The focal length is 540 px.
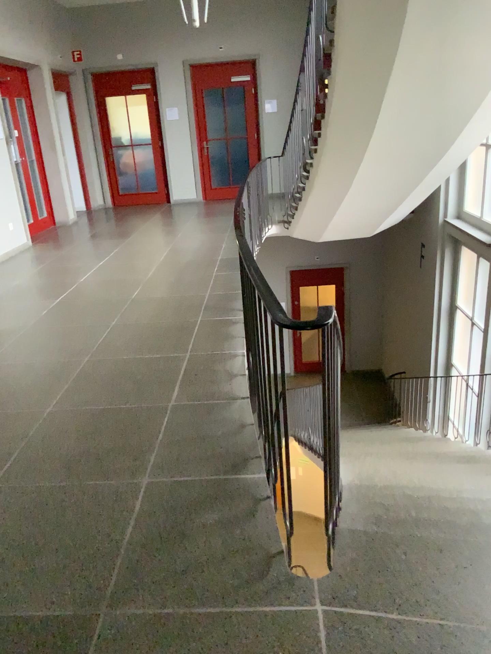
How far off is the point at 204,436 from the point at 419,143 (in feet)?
11.2

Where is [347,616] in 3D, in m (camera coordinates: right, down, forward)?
(0.32, 0.91, 1.66)

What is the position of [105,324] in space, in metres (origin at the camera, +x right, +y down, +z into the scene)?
(-1.09, 0.04, 4.25)

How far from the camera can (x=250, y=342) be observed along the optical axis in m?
2.50

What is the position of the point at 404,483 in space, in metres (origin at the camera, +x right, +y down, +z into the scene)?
(1.07, 1.09, 3.62)

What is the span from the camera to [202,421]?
282cm

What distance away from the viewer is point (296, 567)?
1857 millimetres

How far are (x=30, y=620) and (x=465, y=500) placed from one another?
2.03 m

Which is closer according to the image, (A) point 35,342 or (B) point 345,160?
(A) point 35,342

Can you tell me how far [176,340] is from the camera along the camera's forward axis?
387cm

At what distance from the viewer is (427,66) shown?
12.1 ft

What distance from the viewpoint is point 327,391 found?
5.83ft

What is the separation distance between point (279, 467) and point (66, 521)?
0.97 metres

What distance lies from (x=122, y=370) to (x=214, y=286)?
1.73 m

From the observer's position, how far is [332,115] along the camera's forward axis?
4.46 meters

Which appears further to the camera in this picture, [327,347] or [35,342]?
[35,342]

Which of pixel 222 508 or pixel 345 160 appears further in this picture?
pixel 345 160

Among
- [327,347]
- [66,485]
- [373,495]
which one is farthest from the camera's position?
[373,495]

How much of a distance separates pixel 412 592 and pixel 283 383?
803mm

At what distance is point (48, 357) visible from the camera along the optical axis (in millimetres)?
3705

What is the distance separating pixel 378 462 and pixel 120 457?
8.66ft

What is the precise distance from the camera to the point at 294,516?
1.80 meters

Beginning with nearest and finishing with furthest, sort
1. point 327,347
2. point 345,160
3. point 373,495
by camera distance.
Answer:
point 327,347
point 373,495
point 345,160
